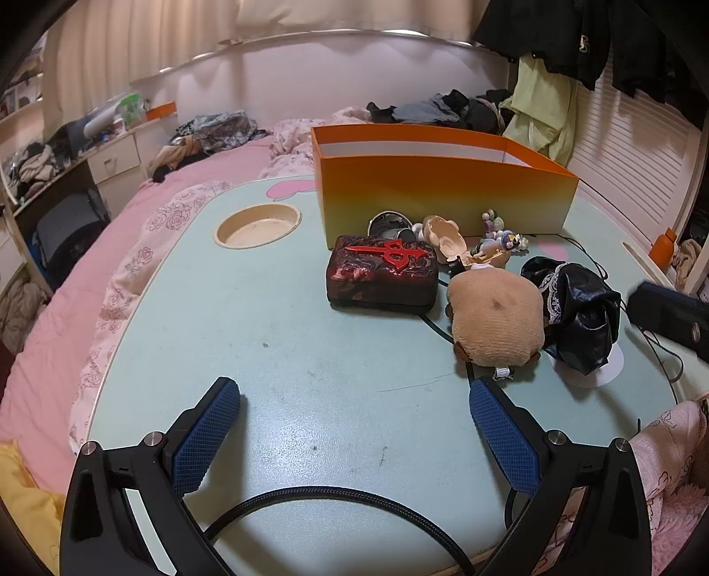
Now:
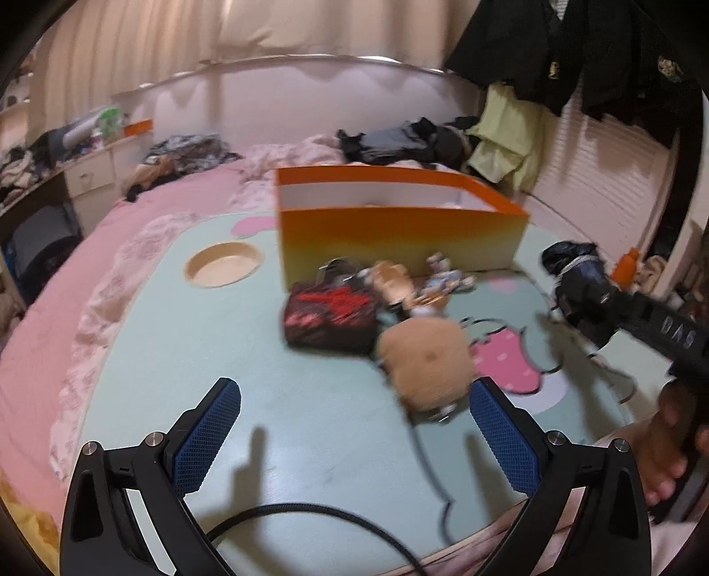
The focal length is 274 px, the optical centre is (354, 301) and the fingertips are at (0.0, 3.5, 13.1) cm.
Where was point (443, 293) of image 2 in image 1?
[503, 249]
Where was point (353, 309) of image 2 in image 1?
[408, 262]
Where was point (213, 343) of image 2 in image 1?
[247, 305]
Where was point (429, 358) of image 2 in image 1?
[499, 313]
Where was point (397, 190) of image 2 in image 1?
[440, 149]
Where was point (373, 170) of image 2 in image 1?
[414, 128]
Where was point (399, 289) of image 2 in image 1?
[452, 247]
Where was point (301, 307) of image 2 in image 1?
[350, 259]
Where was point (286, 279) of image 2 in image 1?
[327, 238]
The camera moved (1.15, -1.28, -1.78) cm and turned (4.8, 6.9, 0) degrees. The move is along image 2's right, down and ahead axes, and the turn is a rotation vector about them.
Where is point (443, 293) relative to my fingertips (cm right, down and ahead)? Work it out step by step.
Match in image 1: (503, 249)
Lens distortion: too large to triangulate
Estimated depth ≈ 17.4 cm
Right of the camera = (x − centre x) × depth ÷ focal length = (443 − 354) × 17.4 ÷ 274 = 5.7 cm
Down from the camera = (y − centre y) × depth ÷ focal length = (293 − 301) × 17.4 ÷ 274 = -0.5 cm
Offset = (right, down, depth) − fingertips = (5.7, -0.5, 17.4) − (0.0, 3.5, 13.1) = (5.7, -4.0, 4.3) cm
Between the fingers? no
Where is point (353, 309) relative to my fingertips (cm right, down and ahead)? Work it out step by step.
Match in image 1: (408, 262)
Lens distortion: small
With the camera's turn undone = (408, 262) rotated by (-4.8, -6.9, 0) degrees = (374, 286)
Disparity in y = 286 − 309 = -23 px
Pixels from centre = 286 − 301 = -15 px
Depth = (focal length × move down − pixels from centre × move ahead) ÷ disparity = (274 × (-1.28) − (-15) × (-1.78)) ÷ (-23) = (-350.72 − 26.7) ÷ (-23) = -377.42 ÷ (-23) = 16.4 cm
Right of the camera = (x − centre x) × depth ÷ focal length = (353 − 354) × 16.4 ÷ 274 = -0.1 cm
Down from the camera = (y − centre y) × depth ÷ focal length = (309 − 301) × 16.4 ÷ 274 = 0.5 cm
Offset = (right, down, depth) − fingertips = (-0.1, 0.5, 16.4) − (0.0, 3.5, 13.1) = (-0.1, -3.0, 3.3) cm
Between the fingers? no
